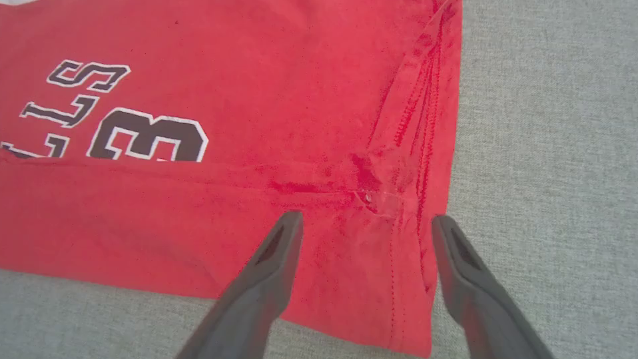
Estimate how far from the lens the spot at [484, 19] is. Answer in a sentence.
The range from the camera to the spot at [484, 19] is 20.1 cm.

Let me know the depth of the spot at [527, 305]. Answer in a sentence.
The camera is separated from the spot at [527, 305] by 13.7 cm.

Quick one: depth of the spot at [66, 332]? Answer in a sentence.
The spot at [66, 332] lies at roughly 19.2 cm from the camera.

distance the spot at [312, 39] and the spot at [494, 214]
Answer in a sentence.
Taking depth into account, the spot at [312, 39] and the spot at [494, 214] are 15.3 cm apart.

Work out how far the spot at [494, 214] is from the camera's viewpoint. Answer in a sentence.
Looking through the camera, the spot at [494, 214] is about 15.4 cm away.

